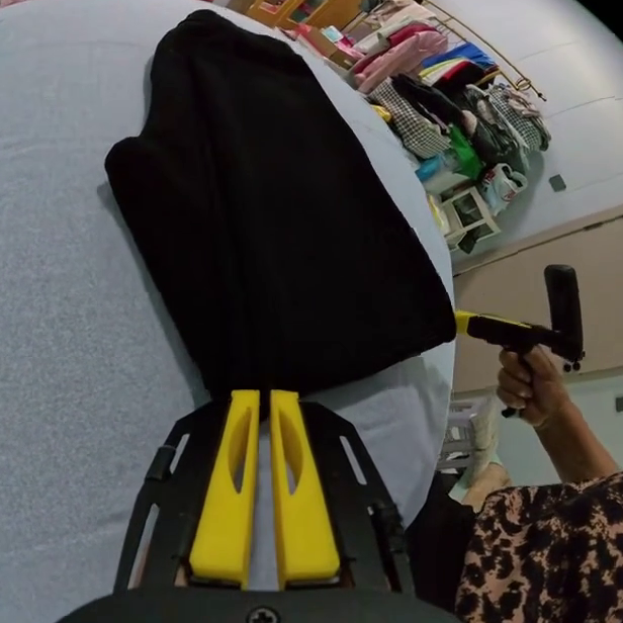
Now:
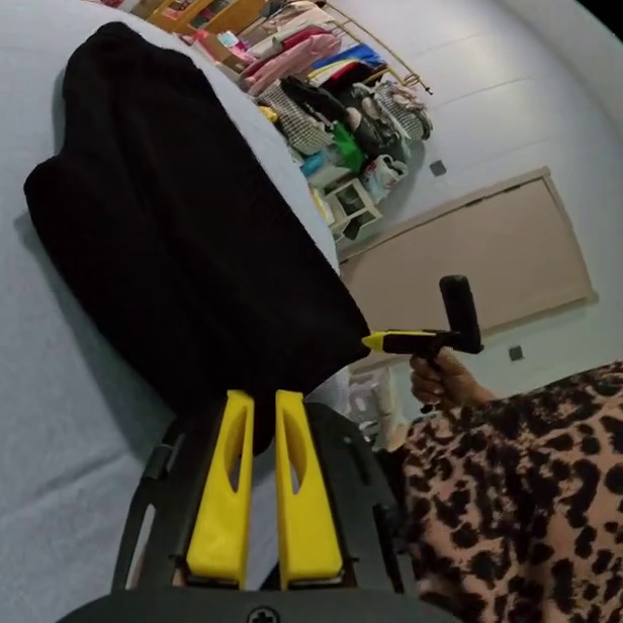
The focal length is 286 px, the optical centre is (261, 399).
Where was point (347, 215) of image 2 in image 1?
[463, 226]
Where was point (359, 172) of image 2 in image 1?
[477, 180]
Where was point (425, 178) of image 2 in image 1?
[544, 193]
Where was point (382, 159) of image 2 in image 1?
[501, 168]
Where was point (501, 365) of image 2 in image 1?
[605, 410]
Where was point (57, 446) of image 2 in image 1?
[125, 485]
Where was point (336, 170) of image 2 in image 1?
[453, 177]
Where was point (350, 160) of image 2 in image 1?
[468, 167]
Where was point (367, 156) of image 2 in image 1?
[485, 163]
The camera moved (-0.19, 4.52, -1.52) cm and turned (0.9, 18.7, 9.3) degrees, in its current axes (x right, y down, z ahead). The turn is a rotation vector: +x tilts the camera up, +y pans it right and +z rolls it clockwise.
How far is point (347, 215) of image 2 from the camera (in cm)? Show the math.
Same point in image 1: (463, 226)
Lens distortion: too large to triangulate
Estimated depth ≈ 166.1 cm
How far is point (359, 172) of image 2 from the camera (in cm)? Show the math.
Same point in image 1: (477, 180)
Lens distortion: too large to triangulate
Estimated depth ≈ 149.4 cm
